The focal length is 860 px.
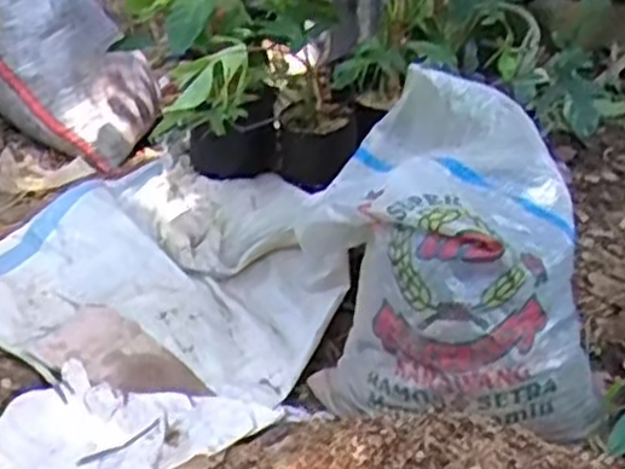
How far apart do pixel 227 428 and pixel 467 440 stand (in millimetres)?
339

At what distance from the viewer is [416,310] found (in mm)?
1189

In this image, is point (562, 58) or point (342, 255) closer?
point (342, 255)

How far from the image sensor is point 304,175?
176.2cm

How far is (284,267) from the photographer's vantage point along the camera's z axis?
4.956 feet

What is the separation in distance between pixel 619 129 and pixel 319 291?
35.75 inches

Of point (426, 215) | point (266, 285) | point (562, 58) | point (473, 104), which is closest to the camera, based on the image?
point (426, 215)

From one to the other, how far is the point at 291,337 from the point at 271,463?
1.015ft

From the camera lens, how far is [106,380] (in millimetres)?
1303

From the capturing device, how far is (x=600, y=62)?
2.034 metres

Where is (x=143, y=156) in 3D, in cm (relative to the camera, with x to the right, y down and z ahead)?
(-36.7, -16.9, 187.1)

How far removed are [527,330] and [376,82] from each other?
2.115ft

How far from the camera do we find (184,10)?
161.2 centimetres

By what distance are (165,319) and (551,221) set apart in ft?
2.107

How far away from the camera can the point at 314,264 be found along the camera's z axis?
1488 millimetres

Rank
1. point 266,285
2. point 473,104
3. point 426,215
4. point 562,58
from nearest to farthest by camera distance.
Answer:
point 426,215
point 473,104
point 266,285
point 562,58

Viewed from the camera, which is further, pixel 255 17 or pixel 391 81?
pixel 255 17

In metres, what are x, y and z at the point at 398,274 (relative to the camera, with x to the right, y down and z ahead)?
(0.122, 0.058, 1.219)

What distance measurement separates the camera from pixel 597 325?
1.499m

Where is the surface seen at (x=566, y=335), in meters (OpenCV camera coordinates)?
(0.367, 0.146, 1.227)

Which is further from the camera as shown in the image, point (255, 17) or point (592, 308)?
point (255, 17)

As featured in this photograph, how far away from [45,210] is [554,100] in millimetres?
1001

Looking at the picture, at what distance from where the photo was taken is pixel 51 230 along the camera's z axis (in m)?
1.589
